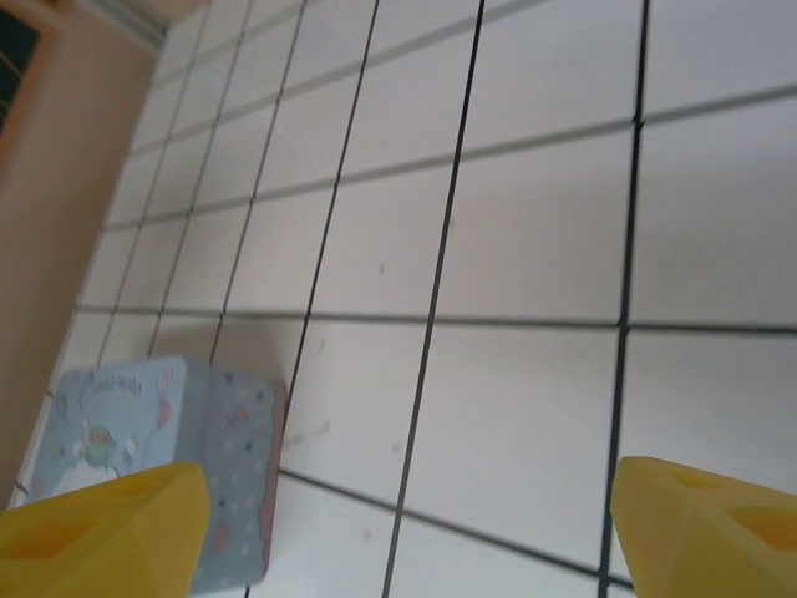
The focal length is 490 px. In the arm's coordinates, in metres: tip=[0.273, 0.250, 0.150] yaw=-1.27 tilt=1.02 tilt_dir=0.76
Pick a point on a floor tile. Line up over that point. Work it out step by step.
Floor tile: pixel (516, 399)
Spot straight below the gripper: (612, 499)
Error right in the picture: about -0.035 m
Error up in the picture: about 0.044 m
Picture right, in the arm's axes = (cos(yaw), sin(yaw)) = (cos(-1.27), sin(-1.27)) = (0.296, -0.955)
Picture up, in the arm's axes = (-sin(yaw), cos(yaw)) = (0.955, 0.296)
Move = error right * picture right + error up * picture up = -0.035 * (0.296, -0.955) + 0.044 * (0.955, 0.296) = (0.032, 0.046) m
Target = tip + move = (0.273, 0.250) + (0.032, 0.046) = (0.305, 0.296) m
Distance to move = sqrt(0.032^2 + 0.046^2) = 0.056 m
Lined up already (within 0.02 m)? 0.056 >= 0.02, so no
